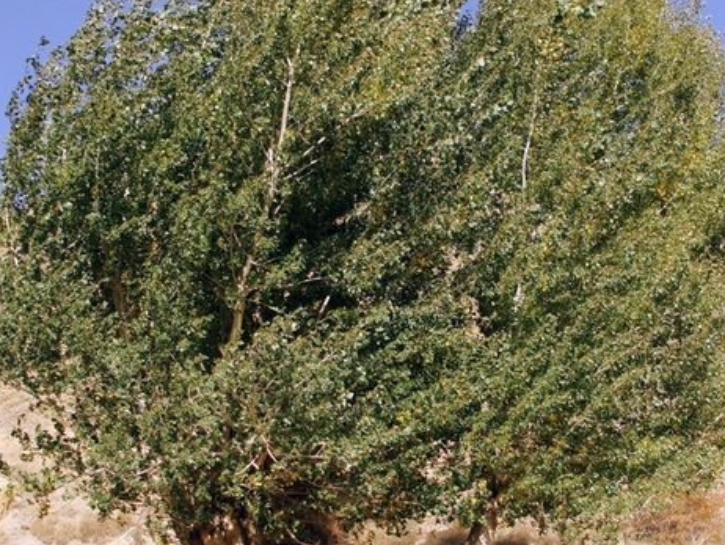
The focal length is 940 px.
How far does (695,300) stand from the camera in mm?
12181

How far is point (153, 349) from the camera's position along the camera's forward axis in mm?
9890

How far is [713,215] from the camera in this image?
46.6 feet

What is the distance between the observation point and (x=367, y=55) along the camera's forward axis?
10903mm

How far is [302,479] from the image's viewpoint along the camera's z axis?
10.1m

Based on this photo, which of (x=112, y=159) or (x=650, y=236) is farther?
(x=650, y=236)

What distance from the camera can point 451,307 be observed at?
416 inches

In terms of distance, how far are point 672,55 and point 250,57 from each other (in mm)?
8045

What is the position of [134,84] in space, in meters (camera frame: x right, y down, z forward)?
(-2.60, -2.14, 10.68)

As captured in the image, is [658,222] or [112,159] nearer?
[112,159]

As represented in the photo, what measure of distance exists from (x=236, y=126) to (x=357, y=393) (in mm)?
3180

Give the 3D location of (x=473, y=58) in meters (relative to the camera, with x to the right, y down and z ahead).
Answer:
(1.48, -2.86, 12.64)

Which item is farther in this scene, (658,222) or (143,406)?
(658,222)

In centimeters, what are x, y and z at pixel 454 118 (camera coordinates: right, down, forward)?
(108, -182, 1113)

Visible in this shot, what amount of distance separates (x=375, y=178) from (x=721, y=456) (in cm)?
623

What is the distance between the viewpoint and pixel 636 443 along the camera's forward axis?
11304 mm

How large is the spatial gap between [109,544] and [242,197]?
12.5 m

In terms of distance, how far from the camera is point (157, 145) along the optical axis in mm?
10216

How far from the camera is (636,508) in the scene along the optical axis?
36.8ft

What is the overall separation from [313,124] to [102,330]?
10.4ft

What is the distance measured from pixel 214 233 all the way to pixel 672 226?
6.25 metres
